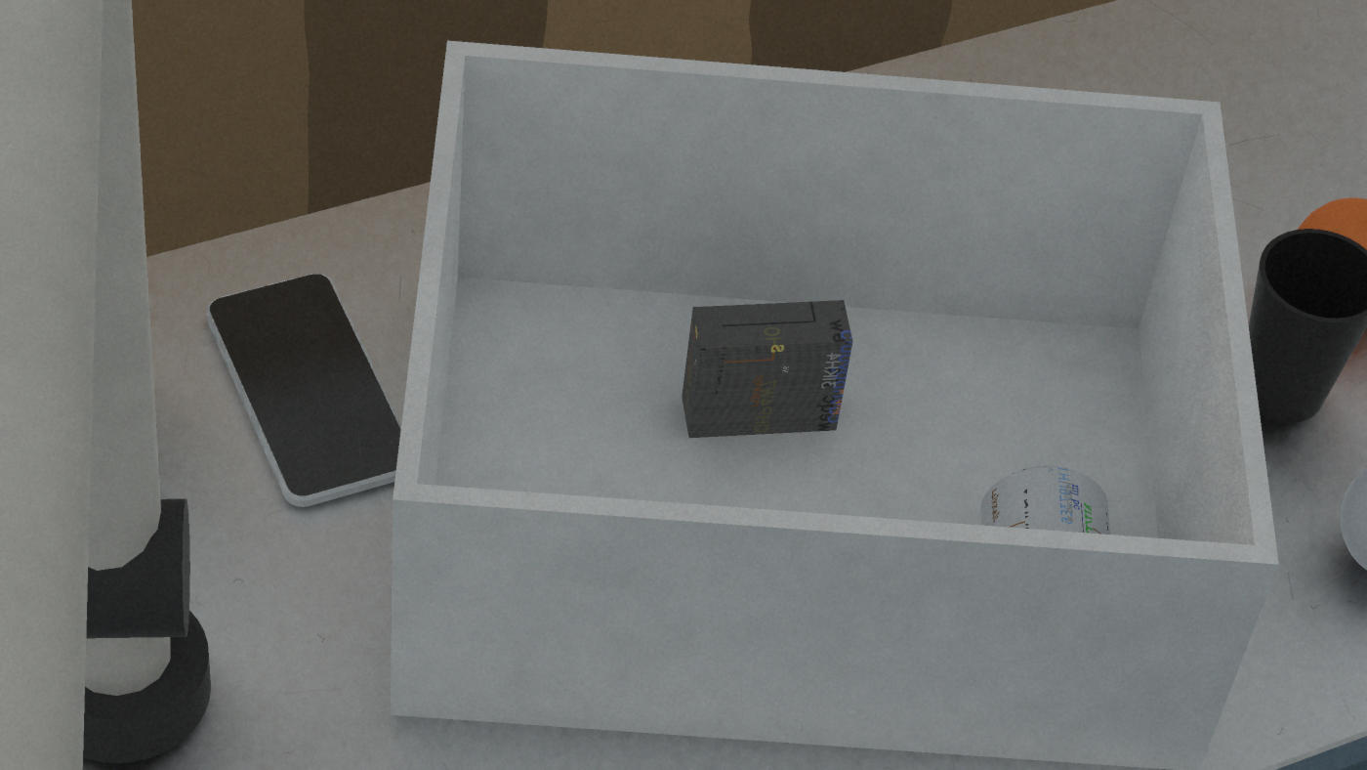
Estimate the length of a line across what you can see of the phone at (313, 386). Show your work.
Actual span ≈ 7.3 cm
Edges: (248, 415), (370, 361)
Span in pixels = √((370 - 248)² + (415 - 361)²) = 133 px
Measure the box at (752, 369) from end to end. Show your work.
Actual span ≈ 8.5 cm
Edges: (684, 372), (847, 365)
Span in pixels = √((847 - 684)² + (372 - 365)²) = 163 px
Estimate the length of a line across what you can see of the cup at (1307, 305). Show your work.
Actual span ≈ 10.5 cm
Edges: (1307, 229), (1307, 418)
Span in pixels = 418 - 229 = 189 px
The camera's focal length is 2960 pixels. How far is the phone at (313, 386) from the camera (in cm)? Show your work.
Distance from the camera = focal length × actual span / span in pixels = 2960 × 7.3 / 133 = 162.5 cm
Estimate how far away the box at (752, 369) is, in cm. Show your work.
Distance from the camera = focal length × actual span / span in pixels = 2960 × 8.5 / 163 = 154.4 cm
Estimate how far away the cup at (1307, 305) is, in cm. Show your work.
Distance from the camera = focal length × actual span / span in pixels = 2960 × 10.5 / 189 = 164.4 cm
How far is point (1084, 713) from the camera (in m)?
1.43
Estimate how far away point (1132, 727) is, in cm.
144.0
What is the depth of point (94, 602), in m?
1.34
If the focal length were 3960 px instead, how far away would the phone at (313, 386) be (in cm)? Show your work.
Distance from the camera = focal length × actual span / span in pixels = 3960 × 7.3 / 133 = 217.4 cm
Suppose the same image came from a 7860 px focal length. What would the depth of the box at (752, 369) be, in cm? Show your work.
Distance from the camera = focal length × actual span / span in pixels = 7860 × 8.5 / 163 = 409.9 cm
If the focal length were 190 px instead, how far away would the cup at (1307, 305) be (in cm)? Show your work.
Distance from the camera = focal length × actual span / span in pixels = 190 × 10.5 / 189 = 10.6 cm
